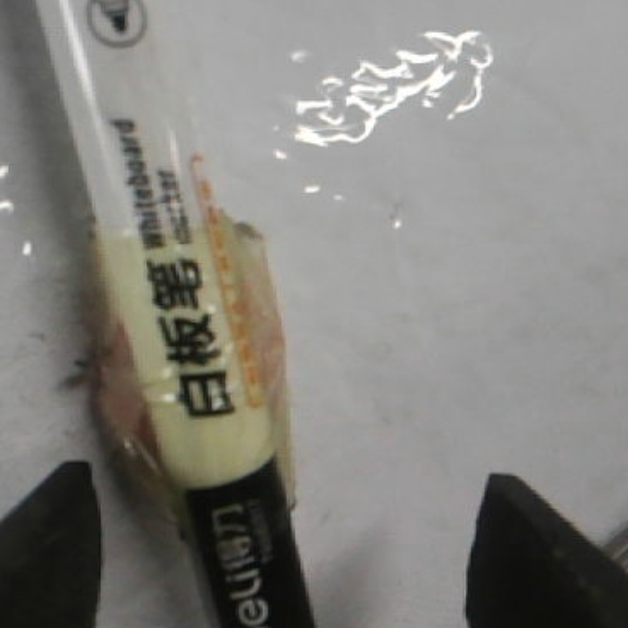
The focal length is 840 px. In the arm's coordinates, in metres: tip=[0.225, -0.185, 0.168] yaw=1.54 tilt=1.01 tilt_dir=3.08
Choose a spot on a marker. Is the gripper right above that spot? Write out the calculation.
Marker: at (174, 292)
Where the gripper would land: (284, 531)
Offset right in the image ≈ -0.017 m
Offset up in the image ≈ 0.017 m
Image right, in the arm's axes = (cos(yaw), sin(yaw)) = (cos(1.54), sin(1.54)) = (0.031, 1.000)
Image up, in the arm's axes = (-sin(yaw), cos(yaw)) = (-1.000, 0.031)
Move = offset right * image right + offset up * image up = -0.017 * (0.031, 1.000) + 0.017 * (-1.000, 0.031) = (-0.018, -0.016) m
New position = tip + move = (0.225, -0.185) + (-0.018, -0.016) = (0.207, -0.201) m
Length of the move = sqrt((-0.018)^2 + (-0.016)^2) = 0.024 m
Lined up (within 0.02 m)? 0.024 >= 0.02, so no
